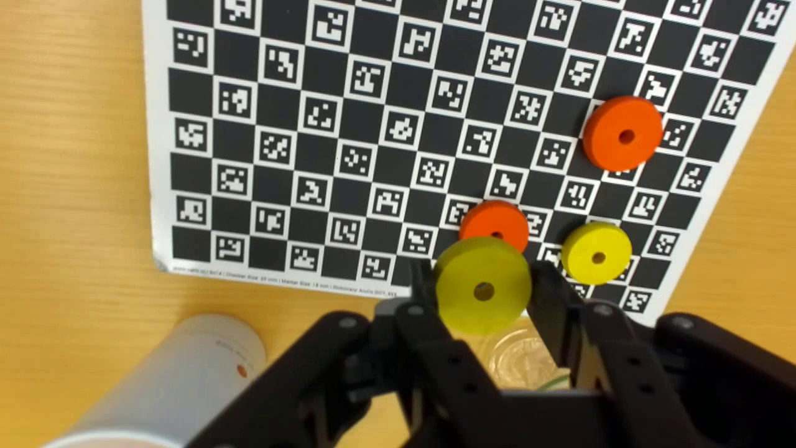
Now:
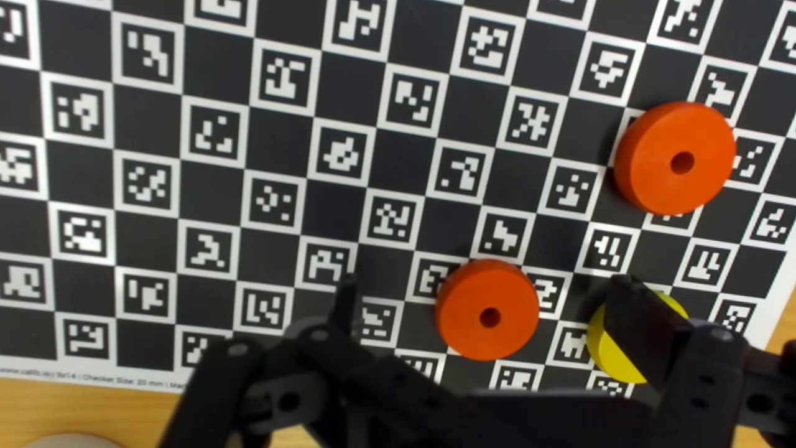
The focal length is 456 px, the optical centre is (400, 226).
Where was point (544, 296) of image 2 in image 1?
[533, 226]
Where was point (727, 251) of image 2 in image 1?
[660, 197]
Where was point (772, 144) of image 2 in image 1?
[692, 124]
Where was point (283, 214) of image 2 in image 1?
[361, 168]
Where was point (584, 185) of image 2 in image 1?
[562, 151]
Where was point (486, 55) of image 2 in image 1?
[499, 64]
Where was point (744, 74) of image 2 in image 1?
[672, 77]
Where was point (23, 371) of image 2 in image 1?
[189, 269]
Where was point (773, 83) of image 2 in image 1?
[693, 82]
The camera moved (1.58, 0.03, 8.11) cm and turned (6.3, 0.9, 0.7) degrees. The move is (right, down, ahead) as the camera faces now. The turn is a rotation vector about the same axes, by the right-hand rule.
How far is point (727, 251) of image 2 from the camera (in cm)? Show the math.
In image 1: (660, 197)
Lens distortion: small
Without the rotation = (660, 197) rotated by (-6.3, -0.9, -0.7) degrees = (650, 244)
Parallax in x = 650 - 727 = -77 px
Pixels from centre = 650 - 400 = 250 px
Depth = (focal length * move right - pixels from centre * move ahead) / parallax = (456 * 1.58 - 250 * 8.11) / (-77) = (720.48 - 2027.5) / (-77) = -1307.02 / (-77) = 17.0 cm
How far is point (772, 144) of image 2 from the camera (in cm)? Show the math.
In image 1: (692, 124)
Lens distortion: small
Without the rotation = (692, 124) rotated by (-6.3, -0.9, -0.7) degrees = (676, 173)
Parallax in x = 676 - 772 = -96 px
Pixels from centre = 676 - 400 = 276 px
Depth = (focal length * move right - pixels from centre * move ahead) / parallax = (456 * 1.58 - 276 * 8.11) / (-96) = (720.48 - 2238.36) / (-96) = -1517.88 / (-96) = 15.8 cm
